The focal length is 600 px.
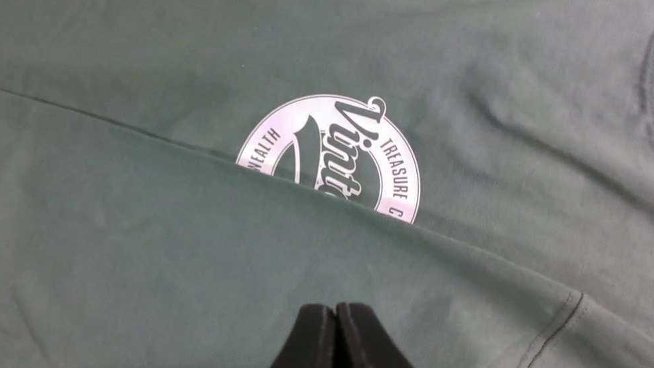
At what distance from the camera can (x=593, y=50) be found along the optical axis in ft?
0.927

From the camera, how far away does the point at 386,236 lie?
10.42 inches

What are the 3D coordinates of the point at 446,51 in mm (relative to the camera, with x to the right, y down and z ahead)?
(57, -63, 289)

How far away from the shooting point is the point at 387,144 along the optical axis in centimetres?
28.1

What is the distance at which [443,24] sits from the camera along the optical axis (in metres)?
0.292

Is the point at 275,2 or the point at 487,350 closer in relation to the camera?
the point at 487,350

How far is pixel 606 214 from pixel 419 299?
3.46 inches

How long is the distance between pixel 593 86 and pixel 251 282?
17.8cm

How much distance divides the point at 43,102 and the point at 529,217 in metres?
0.237

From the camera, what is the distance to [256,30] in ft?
0.984

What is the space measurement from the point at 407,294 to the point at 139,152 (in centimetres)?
14.1

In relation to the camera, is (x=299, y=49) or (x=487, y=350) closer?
(x=487, y=350)

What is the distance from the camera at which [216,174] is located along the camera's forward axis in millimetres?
281

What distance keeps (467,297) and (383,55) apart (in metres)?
0.120

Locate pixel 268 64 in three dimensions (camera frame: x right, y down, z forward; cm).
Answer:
(-2.8, -5.8, 29.4)

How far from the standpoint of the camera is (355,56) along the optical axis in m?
0.293

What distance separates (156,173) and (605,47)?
216 mm

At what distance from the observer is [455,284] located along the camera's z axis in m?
0.256

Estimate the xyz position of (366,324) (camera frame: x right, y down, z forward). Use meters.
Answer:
(0.007, 0.024, 0.104)

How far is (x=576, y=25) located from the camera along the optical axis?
11.27 inches
